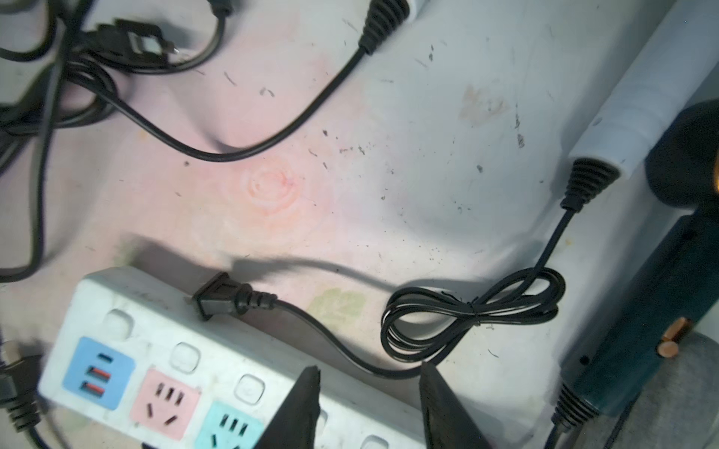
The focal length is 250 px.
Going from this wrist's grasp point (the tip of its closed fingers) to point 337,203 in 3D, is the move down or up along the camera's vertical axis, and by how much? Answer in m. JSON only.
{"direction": "up", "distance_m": 0.069}

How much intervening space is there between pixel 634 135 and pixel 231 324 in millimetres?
263

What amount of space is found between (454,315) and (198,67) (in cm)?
22.3

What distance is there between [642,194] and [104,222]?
36.8cm

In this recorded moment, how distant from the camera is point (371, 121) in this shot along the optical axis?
0.167m

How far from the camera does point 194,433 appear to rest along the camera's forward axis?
0.152m

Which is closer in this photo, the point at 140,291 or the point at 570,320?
the point at 140,291

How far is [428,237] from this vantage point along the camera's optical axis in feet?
0.571

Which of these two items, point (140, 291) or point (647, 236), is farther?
point (647, 236)

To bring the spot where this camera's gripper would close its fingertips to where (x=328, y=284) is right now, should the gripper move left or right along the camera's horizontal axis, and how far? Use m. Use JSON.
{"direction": "left", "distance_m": 0.024}

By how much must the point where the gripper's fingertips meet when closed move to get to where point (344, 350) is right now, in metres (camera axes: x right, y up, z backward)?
(-0.013, -0.025, -0.079)

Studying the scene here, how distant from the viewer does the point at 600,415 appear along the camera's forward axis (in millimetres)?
163

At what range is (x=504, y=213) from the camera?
17.3 cm

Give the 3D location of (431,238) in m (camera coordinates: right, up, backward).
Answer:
(0.048, -0.004, -0.174)

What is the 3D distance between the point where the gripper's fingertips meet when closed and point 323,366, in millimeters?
89

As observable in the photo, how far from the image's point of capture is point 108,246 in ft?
0.566

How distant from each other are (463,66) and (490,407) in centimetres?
22.4

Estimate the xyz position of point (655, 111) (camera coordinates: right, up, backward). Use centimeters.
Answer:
(16.2, 6.2, -13.9)

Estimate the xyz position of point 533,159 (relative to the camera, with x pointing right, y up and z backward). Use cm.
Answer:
(11.6, 4.6, -17.0)

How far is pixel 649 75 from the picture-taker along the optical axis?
0.139 m

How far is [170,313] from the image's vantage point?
148 mm

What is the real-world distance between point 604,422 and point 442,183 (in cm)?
18.0

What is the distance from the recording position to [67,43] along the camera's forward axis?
14.6 cm

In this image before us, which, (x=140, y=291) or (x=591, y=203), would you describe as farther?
(x=591, y=203)

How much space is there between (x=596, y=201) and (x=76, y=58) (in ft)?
1.108
